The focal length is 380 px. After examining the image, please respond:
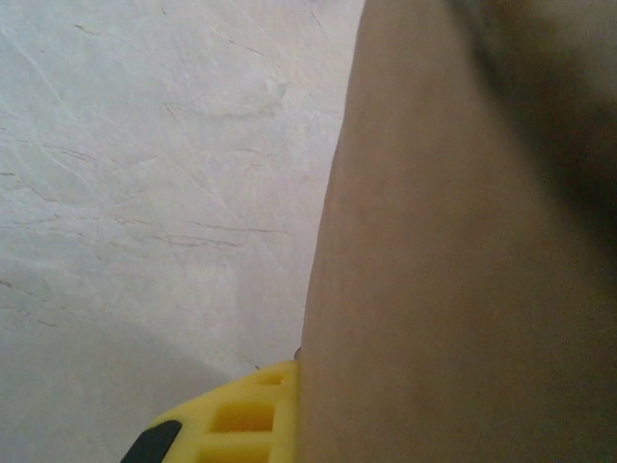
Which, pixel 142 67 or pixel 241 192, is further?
pixel 241 192

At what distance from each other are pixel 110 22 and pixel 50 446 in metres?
0.136

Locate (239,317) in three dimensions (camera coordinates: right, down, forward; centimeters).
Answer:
(-2.5, 3.3, 14.7)

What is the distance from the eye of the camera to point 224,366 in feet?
0.452

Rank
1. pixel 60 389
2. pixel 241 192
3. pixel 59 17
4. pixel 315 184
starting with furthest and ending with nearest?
pixel 315 184 → pixel 241 192 → pixel 59 17 → pixel 60 389

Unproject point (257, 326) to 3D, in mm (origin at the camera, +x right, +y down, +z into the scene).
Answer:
(-18, 38, 152)

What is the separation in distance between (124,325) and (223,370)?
0.040m

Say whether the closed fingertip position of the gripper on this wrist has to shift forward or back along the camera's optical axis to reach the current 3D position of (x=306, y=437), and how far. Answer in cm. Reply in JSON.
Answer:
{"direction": "back", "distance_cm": 3.1}

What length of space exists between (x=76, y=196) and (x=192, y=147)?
4.8 centimetres

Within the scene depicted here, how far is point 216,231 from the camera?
0.484ft

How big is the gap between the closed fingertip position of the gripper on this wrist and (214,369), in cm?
5.5

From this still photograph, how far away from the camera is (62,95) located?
11.7 cm

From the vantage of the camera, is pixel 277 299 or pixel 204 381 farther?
pixel 277 299

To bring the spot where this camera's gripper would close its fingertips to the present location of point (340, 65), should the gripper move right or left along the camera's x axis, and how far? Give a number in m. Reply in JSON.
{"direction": "right", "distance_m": 0.023}

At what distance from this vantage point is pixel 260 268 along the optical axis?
0.159 meters

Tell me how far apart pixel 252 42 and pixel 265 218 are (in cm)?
8.9

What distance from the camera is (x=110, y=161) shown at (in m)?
0.124

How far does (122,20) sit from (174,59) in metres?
0.021

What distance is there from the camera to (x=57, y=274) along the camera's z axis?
0.106m

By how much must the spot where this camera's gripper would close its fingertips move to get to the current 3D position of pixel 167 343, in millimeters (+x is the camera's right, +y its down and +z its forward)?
(-46, 1, 32)

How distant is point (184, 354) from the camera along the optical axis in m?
0.128

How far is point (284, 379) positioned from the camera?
77 millimetres

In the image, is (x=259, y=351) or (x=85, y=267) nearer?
(x=85, y=267)

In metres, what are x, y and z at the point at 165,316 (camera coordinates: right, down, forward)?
(-0.046, 0.028, 0.126)

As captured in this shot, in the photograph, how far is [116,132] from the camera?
0.127m

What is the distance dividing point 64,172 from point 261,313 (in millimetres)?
86

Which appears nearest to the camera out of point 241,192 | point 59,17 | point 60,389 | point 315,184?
point 60,389
